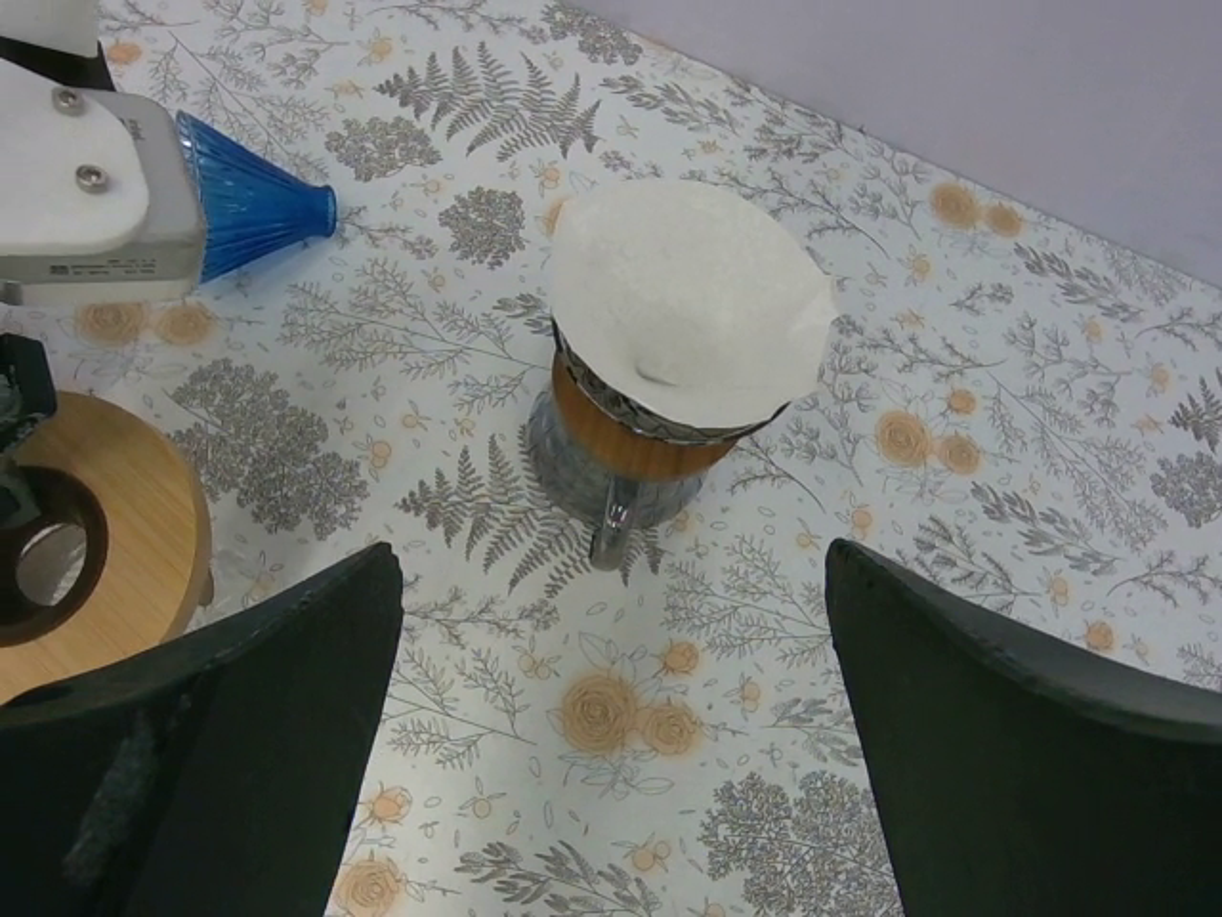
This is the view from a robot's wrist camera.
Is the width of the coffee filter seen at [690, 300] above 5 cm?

yes

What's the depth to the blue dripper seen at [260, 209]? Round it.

43 cm

